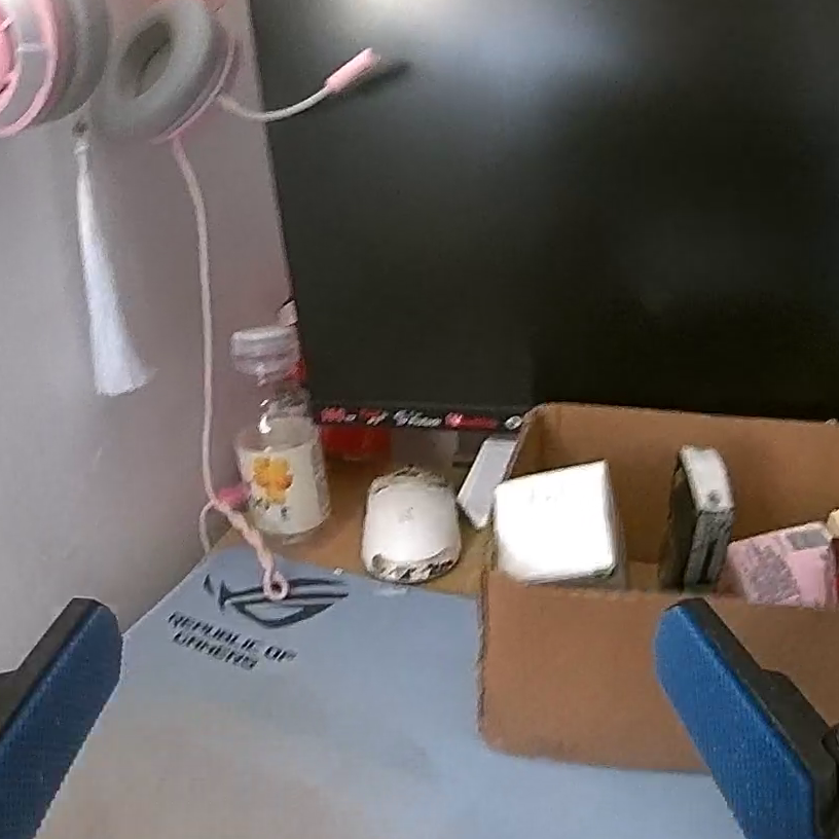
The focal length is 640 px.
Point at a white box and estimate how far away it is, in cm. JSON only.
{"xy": [553, 520], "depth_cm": 23.3}
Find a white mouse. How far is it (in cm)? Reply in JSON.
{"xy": [411, 541], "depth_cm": 38.3}
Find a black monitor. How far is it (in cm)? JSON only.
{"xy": [707, 109], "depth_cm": 24.3}
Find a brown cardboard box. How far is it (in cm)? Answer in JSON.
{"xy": [587, 673], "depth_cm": 21.4}
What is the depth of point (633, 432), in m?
0.324
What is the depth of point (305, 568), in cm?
39.7
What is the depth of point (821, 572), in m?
0.256
